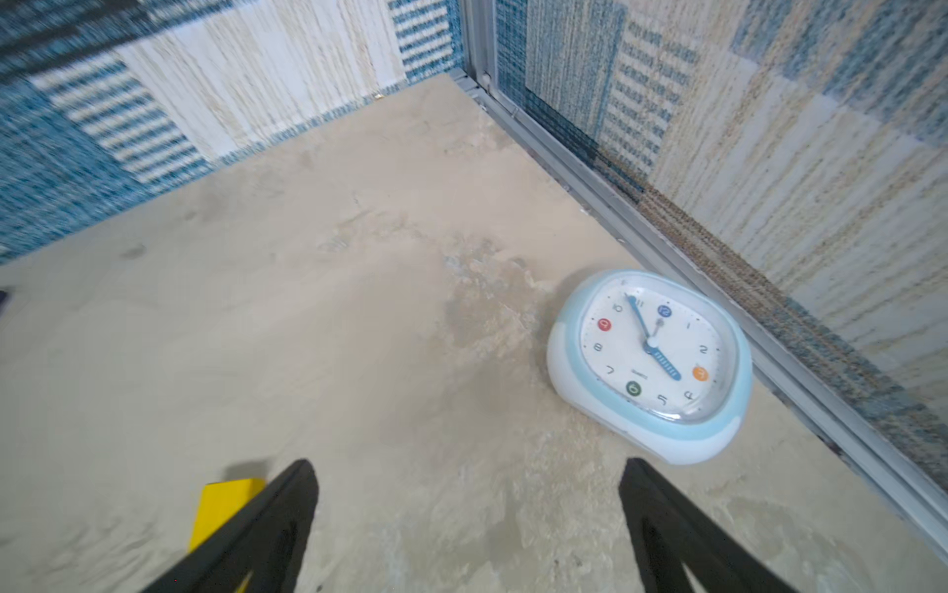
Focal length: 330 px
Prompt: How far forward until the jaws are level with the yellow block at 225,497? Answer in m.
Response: 0.065m

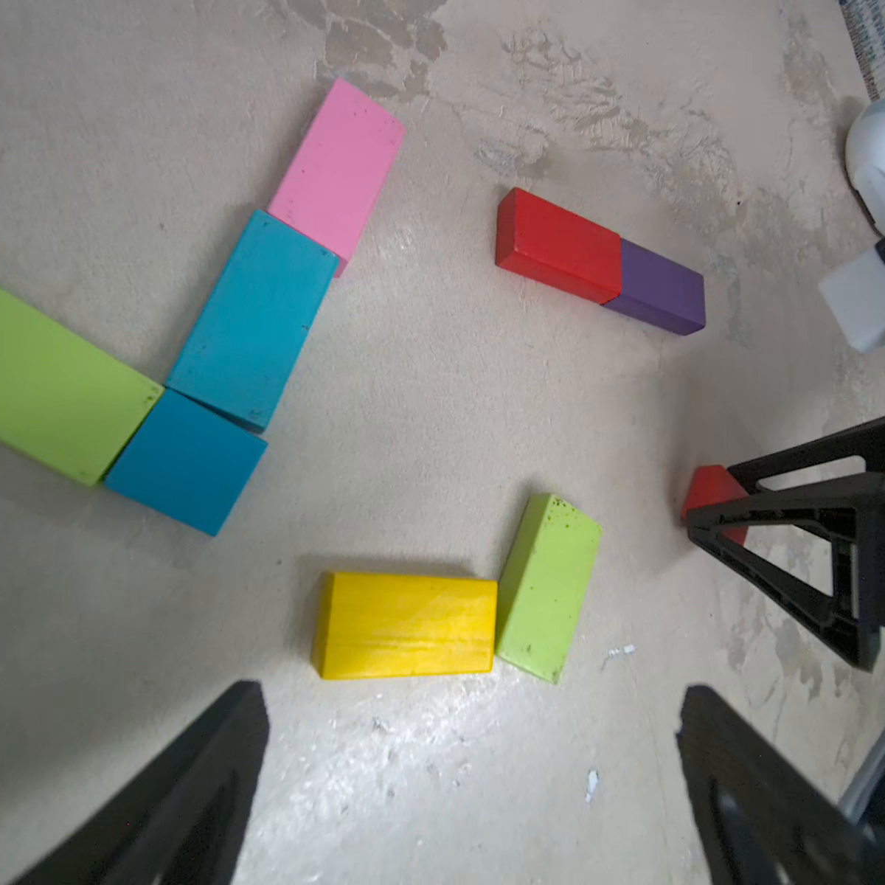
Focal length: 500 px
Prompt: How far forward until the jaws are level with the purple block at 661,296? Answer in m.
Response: 0.180m

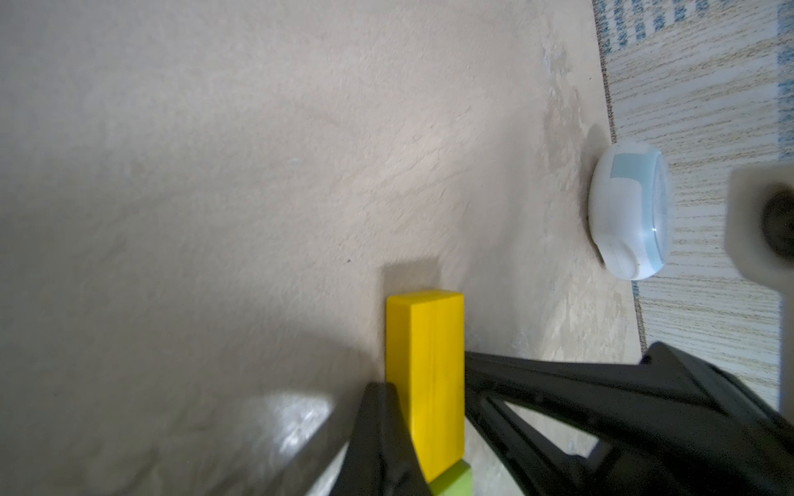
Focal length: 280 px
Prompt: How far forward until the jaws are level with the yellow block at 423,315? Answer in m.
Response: 0.007m

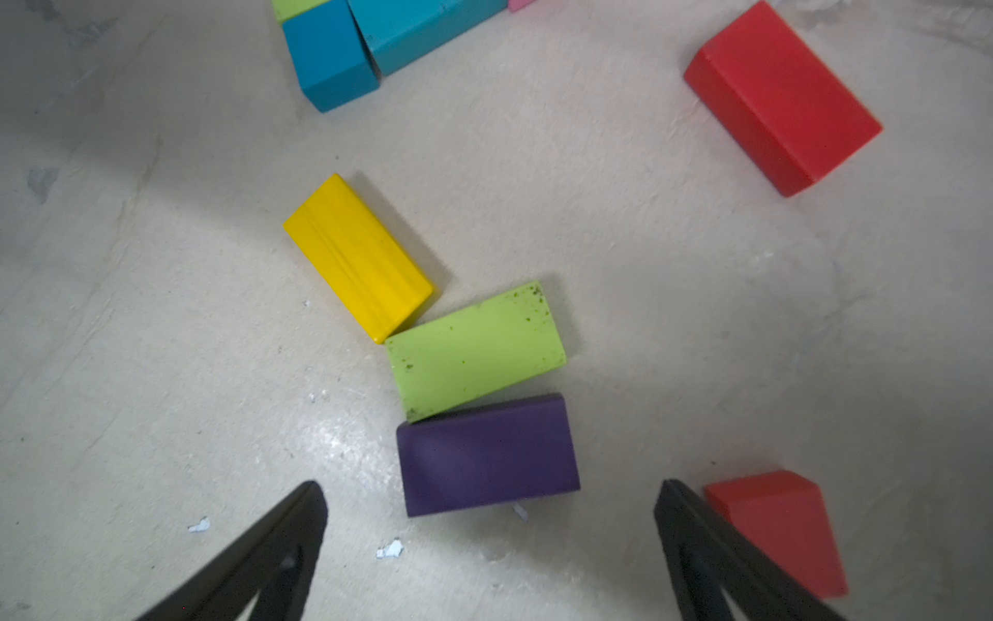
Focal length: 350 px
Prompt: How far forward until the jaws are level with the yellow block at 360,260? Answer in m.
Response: 0.064m

